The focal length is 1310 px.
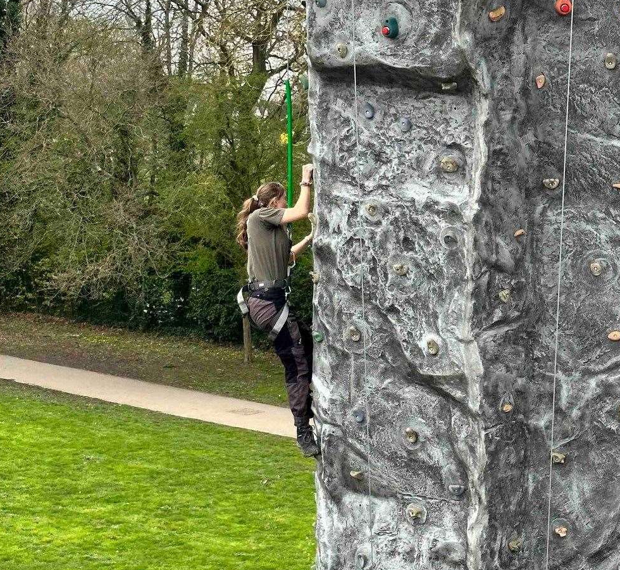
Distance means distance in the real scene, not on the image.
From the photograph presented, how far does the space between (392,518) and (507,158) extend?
1.39m

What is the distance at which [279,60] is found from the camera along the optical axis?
20.7 m

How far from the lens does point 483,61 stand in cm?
457

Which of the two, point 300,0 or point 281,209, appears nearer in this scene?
point 281,209

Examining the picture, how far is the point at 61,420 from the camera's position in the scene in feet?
54.5

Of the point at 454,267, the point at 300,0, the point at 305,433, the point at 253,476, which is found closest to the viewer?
the point at 454,267

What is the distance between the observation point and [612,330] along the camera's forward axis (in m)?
4.68

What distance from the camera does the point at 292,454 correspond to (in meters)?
15.2

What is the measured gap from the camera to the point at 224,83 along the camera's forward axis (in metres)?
19.5

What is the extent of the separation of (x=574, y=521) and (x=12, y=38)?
21417 millimetres

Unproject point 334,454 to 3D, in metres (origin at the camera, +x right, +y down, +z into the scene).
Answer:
(0.09, 0.65, 5.01)

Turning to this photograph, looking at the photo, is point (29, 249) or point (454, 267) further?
point (29, 249)

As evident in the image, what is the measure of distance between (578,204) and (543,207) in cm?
12

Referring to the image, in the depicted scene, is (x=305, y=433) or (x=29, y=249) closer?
(x=305, y=433)

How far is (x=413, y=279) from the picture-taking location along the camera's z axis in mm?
4752

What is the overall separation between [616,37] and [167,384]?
15.3 metres

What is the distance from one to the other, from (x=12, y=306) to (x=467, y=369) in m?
21.7

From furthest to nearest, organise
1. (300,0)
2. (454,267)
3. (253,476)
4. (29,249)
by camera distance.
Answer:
(29,249), (300,0), (253,476), (454,267)

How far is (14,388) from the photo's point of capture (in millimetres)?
18516

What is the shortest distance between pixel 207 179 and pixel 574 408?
14.8 metres

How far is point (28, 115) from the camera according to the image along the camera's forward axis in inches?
899

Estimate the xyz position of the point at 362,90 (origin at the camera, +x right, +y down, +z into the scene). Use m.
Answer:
(0.19, -0.71, 4.81)

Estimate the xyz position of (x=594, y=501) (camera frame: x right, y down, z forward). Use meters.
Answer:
(1.03, 0.79, 4.74)
